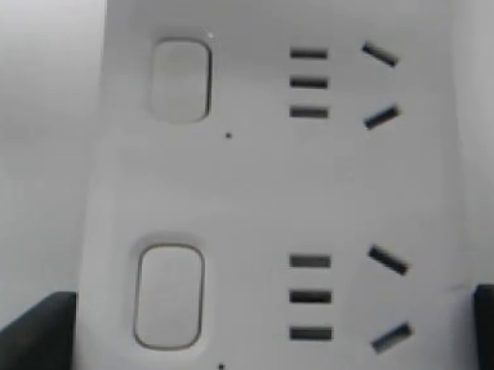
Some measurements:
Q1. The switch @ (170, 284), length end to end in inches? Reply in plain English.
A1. I'd guess 0.7in.

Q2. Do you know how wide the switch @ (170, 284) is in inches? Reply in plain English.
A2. Something like 0.4in.

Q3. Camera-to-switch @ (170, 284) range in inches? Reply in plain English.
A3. It's about 4.2in away.

